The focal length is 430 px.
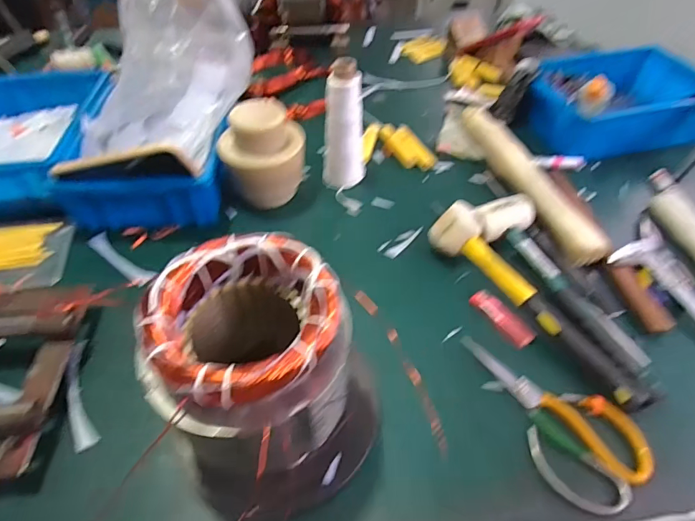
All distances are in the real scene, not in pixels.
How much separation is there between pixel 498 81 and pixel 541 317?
22.95 inches

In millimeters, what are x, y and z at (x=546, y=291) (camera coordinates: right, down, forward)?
(232, 37, 497)

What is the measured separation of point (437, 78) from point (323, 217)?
509 millimetres

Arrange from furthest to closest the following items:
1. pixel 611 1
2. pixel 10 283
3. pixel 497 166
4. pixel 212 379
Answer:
pixel 611 1, pixel 497 166, pixel 10 283, pixel 212 379

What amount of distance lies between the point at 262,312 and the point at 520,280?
0.949 ft

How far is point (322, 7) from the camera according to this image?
0.950 meters

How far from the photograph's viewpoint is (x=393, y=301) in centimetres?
51.0

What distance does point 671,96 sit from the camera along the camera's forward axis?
786 mm

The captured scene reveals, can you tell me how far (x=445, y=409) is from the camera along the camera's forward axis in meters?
0.432

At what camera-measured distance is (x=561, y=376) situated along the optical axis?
42.5 centimetres

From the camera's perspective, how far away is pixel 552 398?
0.412 meters

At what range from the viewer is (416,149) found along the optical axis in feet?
2.244

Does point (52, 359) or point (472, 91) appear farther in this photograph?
point (472, 91)

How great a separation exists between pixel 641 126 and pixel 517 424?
1.816 ft

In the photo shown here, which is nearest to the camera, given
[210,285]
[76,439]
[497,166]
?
[210,285]

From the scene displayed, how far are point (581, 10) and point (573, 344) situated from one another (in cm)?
204.8

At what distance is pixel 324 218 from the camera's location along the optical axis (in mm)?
602

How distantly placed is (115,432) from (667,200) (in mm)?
731

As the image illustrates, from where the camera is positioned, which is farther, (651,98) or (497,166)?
(651,98)

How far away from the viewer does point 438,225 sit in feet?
1.743

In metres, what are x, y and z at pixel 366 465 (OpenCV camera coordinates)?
(0.017, 0.182, 0.377)

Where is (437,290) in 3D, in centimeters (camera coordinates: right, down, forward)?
(11.1, 3.6, 52.1)

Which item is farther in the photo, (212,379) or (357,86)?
(357,86)
